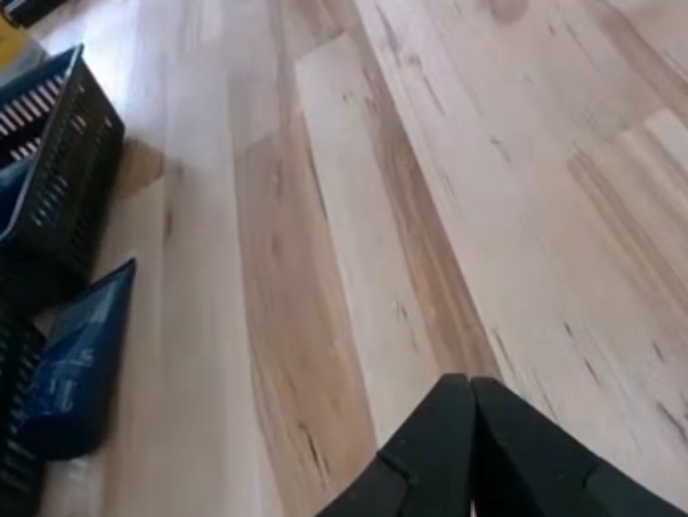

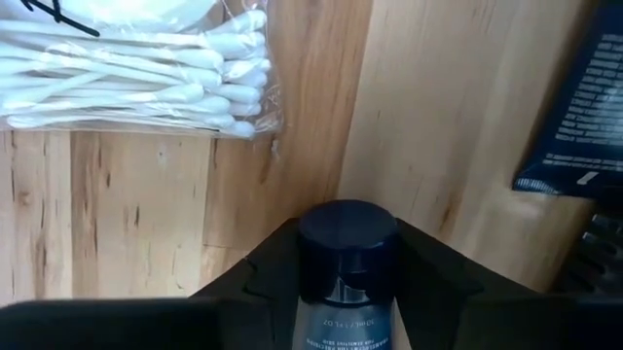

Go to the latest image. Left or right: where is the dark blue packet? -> right
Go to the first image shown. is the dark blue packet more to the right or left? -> left
